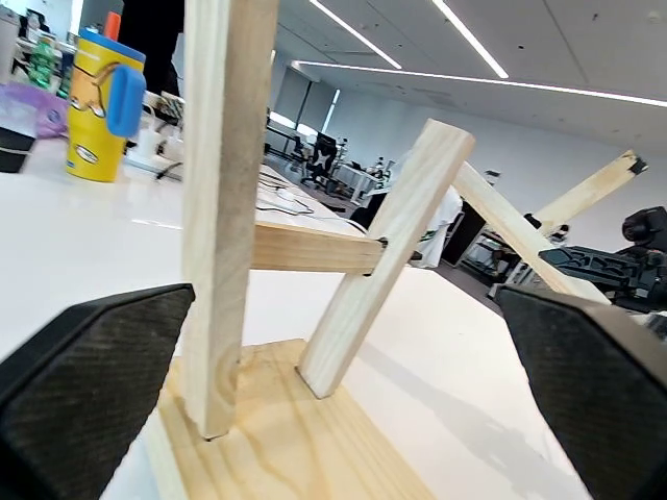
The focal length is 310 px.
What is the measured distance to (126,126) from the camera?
0.477m

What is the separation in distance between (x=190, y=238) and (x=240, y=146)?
0.151ft

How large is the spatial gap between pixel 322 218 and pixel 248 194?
83.2 centimetres

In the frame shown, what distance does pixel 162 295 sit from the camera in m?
0.076

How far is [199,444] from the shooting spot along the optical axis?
16.7 centimetres

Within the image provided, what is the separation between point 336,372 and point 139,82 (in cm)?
50.8

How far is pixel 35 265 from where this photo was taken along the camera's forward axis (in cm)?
27.9

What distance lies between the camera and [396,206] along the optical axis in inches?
8.85

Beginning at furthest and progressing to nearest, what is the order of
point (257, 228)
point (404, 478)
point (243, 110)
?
point (404, 478), point (257, 228), point (243, 110)

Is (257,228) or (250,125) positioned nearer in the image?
(250,125)

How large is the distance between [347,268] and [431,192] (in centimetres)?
7.7

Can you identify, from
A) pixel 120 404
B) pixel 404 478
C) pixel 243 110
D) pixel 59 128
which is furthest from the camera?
pixel 59 128

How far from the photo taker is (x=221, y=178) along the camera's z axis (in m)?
0.115

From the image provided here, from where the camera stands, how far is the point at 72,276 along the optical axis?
28.4cm

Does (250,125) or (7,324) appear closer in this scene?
(250,125)

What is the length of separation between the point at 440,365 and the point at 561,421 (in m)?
0.369

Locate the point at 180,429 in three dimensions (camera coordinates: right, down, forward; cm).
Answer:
(-8.6, 8.5, 17.1)

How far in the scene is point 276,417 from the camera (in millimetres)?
203

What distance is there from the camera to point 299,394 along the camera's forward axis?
228 millimetres

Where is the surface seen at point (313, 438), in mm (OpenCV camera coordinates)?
(-17, 105, 200)

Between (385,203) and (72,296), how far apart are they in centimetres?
26.7

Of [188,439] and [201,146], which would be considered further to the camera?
[188,439]

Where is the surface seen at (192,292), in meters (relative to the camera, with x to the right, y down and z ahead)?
(-0.042, 0.006, 0.089)
